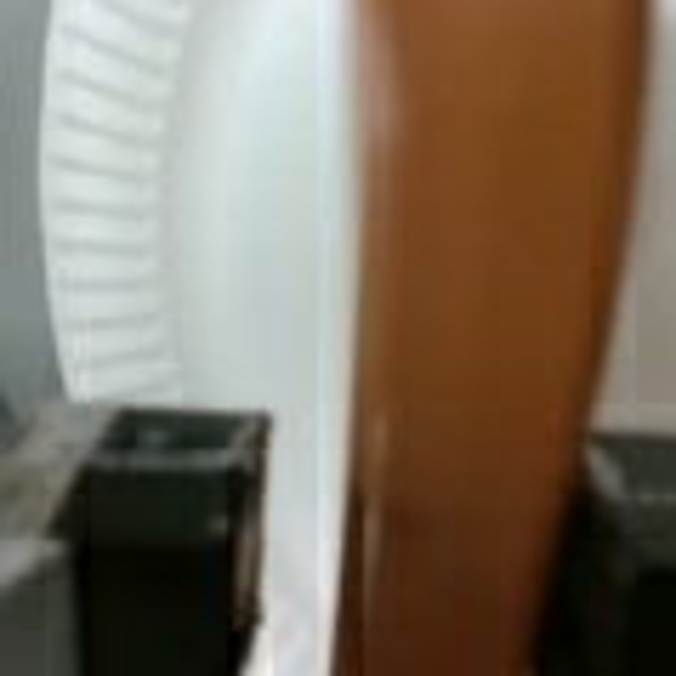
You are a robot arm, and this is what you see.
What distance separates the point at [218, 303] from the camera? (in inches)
7.4 in
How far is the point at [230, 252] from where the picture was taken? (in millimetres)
185 mm
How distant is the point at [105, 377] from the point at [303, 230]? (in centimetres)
6.0 cm
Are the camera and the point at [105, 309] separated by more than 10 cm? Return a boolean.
True
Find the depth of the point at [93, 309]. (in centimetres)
19.8 cm
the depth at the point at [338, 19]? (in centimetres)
16.2 cm
